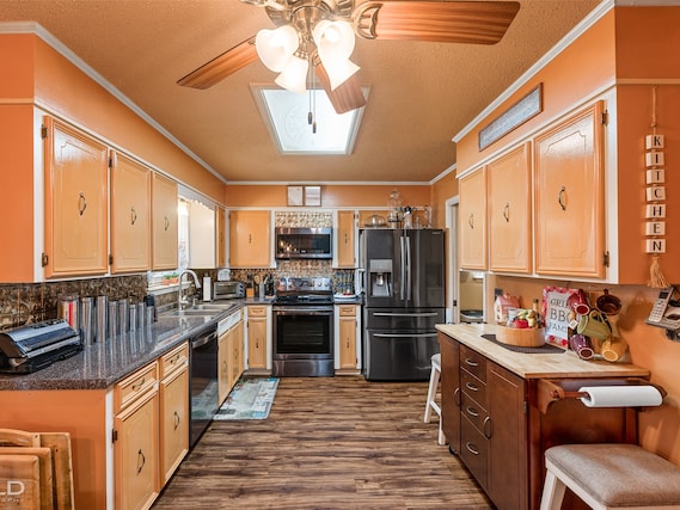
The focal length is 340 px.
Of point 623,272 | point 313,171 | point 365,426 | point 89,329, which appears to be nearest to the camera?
point 623,272

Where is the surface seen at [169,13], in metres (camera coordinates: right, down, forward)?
(-0.77, -1.08, 1.48)

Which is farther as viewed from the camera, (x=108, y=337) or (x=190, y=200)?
(x=190, y=200)

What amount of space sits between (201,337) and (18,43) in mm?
2004

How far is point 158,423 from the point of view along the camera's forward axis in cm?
196

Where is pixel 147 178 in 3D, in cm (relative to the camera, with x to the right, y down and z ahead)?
(-146, -58, 249)

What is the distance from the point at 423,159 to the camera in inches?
147

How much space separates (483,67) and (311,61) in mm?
1088

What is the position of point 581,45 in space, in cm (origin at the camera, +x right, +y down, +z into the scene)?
(116, -101, 169)

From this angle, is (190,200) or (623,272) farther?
(190,200)

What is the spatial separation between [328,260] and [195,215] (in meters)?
1.83

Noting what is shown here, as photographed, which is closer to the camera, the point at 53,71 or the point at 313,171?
the point at 53,71

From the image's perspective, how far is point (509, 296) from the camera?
8.63ft

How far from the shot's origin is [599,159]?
5.15ft

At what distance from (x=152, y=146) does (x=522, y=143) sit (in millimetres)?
2648

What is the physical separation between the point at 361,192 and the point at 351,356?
2198 mm

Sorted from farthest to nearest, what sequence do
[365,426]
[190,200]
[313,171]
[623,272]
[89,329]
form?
[313,171]
[190,200]
[365,426]
[89,329]
[623,272]

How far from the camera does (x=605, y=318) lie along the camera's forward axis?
1769mm

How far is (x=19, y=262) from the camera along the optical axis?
4.95 feet

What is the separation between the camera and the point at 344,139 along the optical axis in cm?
322

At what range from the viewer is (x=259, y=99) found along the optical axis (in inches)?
90.0

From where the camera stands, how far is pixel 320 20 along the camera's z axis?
3.81 ft

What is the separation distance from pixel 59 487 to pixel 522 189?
2.78 metres
